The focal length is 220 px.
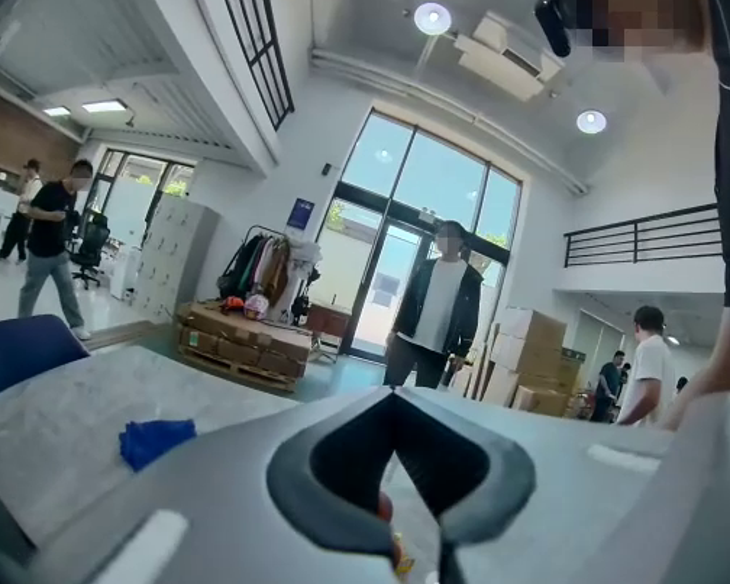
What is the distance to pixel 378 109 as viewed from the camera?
3.325m

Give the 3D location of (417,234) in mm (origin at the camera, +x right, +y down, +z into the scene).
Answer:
(904, -1002, 3610)

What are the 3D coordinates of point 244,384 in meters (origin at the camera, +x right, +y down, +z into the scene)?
(-1.113, 0.850, 1.839)

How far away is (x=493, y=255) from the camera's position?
145.01 inches

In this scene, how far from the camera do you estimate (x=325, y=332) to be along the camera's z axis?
122.89 inches

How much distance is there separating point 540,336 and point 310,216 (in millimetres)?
3505

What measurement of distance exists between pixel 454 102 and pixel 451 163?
1127mm

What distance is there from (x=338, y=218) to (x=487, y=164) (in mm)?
3215

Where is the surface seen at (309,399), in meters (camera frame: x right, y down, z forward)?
(-0.551, 1.039, 2.019)

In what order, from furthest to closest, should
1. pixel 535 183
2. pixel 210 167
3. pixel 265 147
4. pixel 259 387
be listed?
pixel 535 183, pixel 210 167, pixel 265 147, pixel 259 387

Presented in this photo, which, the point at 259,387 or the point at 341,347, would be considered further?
the point at 341,347

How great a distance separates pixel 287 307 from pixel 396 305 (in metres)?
1.738

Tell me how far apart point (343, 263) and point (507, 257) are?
10.245ft

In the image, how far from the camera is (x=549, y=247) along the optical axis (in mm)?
3482

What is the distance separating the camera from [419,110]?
317.1 centimetres

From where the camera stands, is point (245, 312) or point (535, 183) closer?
point (245, 312)

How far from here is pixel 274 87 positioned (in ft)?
7.479

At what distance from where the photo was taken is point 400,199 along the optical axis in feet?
11.544

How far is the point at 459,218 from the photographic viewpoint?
3631 mm

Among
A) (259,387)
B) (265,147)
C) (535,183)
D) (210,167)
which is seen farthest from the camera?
(535,183)

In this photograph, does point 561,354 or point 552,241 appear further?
point 552,241

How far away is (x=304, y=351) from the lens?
6.742 ft

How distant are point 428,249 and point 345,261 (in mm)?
1433
